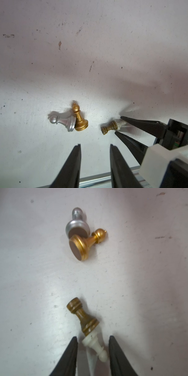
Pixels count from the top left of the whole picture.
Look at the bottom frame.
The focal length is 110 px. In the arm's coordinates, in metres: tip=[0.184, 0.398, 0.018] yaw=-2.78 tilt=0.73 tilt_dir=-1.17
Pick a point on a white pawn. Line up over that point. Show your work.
White pawn: at (95, 345)
Where the gripper would land: (94, 341)
Offset right in the image ≈ 0.001 m
Offset up in the image ≈ -0.001 m
Image right, in the arm's axes = (cos(yaw), sin(yaw)) = (cos(-2.78), sin(-2.78)) = (-0.935, -0.354)
Image up, in the arm's axes = (-sin(yaw), cos(yaw)) = (0.354, -0.935)
Move = offset right × image right + offset up × image up = 0.001 × (-0.935, -0.354) + (-0.001) × (0.354, -0.935) = (-0.001, 0.001) m
New position = tip + move = (0.184, 0.398) + (-0.001, 0.001) = (0.183, 0.399) m
Length of the move = √((-0.001)² + 0.001²) = 0.001 m
Lined up before moving (within 0.02 m)? 0.001 < 0.02, so yes
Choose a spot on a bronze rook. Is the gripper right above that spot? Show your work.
Bronze rook: at (81, 316)
Where the gripper would land: (94, 341)
Offset right in the image ≈ -0.012 m
Offset up in the image ≈ 0.020 m
Image right, in the arm's axes = (cos(yaw), sin(yaw)) = (cos(-2.78), sin(-2.78)) = (-0.935, -0.354)
Image up, in the arm's axes = (-sin(yaw), cos(yaw)) = (0.354, -0.935)
Move = offset right × image right + offset up × image up = -0.012 × (-0.935, -0.354) + 0.020 × (0.354, -0.935) = (0.018, -0.014) m
New position = tip + move = (0.184, 0.398) + (0.018, -0.014) = (0.202, 0.384) m
Length of the move = √(0.018² + (-0.014)²) = 0.023 m
Lined up (within 0.02 m)? 0.023 ≥ 0.02, so no
